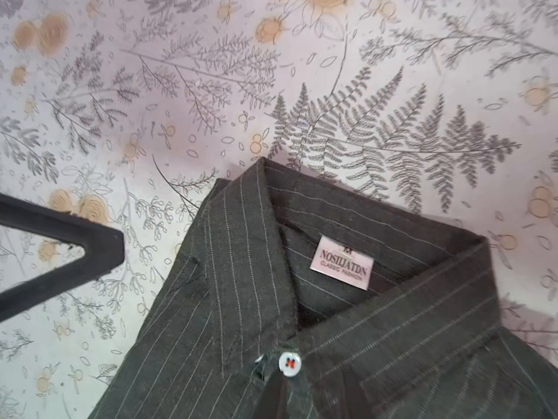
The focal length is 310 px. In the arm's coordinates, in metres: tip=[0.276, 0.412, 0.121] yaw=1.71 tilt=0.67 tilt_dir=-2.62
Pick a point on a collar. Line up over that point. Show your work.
Collar: pixel (396, 330)
Where the gripper would land: (346, 339)
Gap right in the image ~ 0.024 m
Gap up in the image ~ 0.005 m
Image right, in the arm's axes = (cos(yaw), sin(yaw)) = (cos(1.71), sin(1.71)) = (-0.139, 0.990)
Image up, in the arm's axes = (-sin(yaw), cos(yaw)) = (-0.990, -0.139)
Move = gap right * image right + gap up * image up = 0.024 * (-0.139, 0.990) + 0.005 * (-0.990, -0.139) = (-0.008, 0.023) m
Target = tip + move = (0.276, 0.412) + (-0.008, 0.023) = (0.268, 0.435) m
Distance to move = sqrt((-0.008)**2 + 0.023**2) = 0.024 m
Already lined up (within 0.02 m)? 0.024 >= 0.02, so no
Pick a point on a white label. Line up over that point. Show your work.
White label: pixel (337, 261)
Where the gripper would land: (346, 339)
Gap right in the image ~ -0.007 m
Gap up in the image ~ 0.037 m
Image right, in the arm's axes = (cos(yaw), sin(yaw)) = (cos(1.71), sin(1.71)) = (-0.139, 0.990)
Image up, in the arm's axes = (-sin(yaw), cos(yaw)) = (-0.990, -0.139)
Move = gap right * image right + gap up * image up = -0.007 * (-0.139, 0.990) + 0.037 * (-0.990, -0.139) = (-0.036, -0.012) m
Target = tip + move = (0.276, 0.412) + (-0.036, -0.012) = (0.240, 0.400) m
Distance to move = sqrt((-0.036)**2 + (-0.012)**2) = 0.038 m
Already lined up (within 0.02 m)? 0.038 >= 0.02, so no
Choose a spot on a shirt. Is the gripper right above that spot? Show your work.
Shirt: pixel (470, 402)
Where the gripper would land: (346, 339)
Gap right in the image ~ 0.057 m
Gap up in the image ~ -0.026 m
Image right, in the arm's axes = (cos(yaw), sin(yaw)) = (cos(1.71), sin(1.71)) = (-0.139, 0.990)
Image up, in the arm's axes = (-sin(yaw), cos(yaw)) = (-0.990, -0.139)
Move = gap right * image right + gap up * image up = 0.057 * (-0.139, 0.990) + (-0.026) * (-0.990, -0.139) = (0.018, 0.060) m
Target = tip + move = (0.276, 0.412) + (0.018, 0.060) = (0.294, 0.472) m
Distance to move = sqrt(0.018**2 + 0.060**2) = 0.063 m
Lined up (within 0.02 m)? 0.063 >= 0.02, so no
